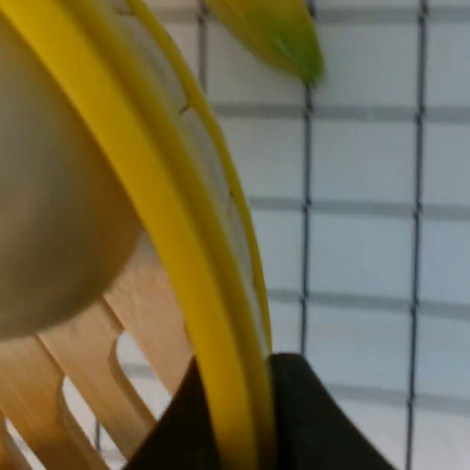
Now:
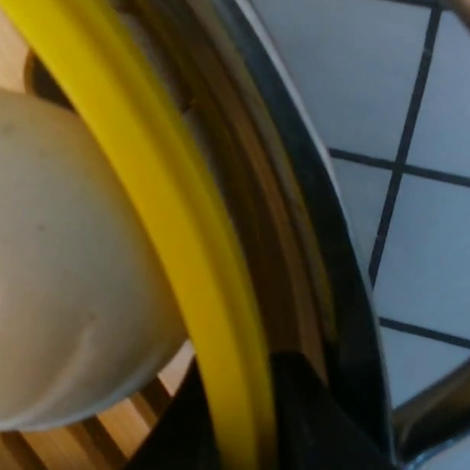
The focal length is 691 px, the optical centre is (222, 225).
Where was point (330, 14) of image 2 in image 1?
out of view
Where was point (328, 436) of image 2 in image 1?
on the gripper
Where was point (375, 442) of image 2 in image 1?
on the gripper
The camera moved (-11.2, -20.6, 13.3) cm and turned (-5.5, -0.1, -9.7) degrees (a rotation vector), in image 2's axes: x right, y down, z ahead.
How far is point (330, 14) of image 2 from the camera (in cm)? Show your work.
In image 1: out of view, so can't triangulate
Estimated depth ≈ 16.3 cm
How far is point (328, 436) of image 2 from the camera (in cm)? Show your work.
In image 1: it moves with the camera, so can't triangulate
Estimated depth ≈ 8.7 cm
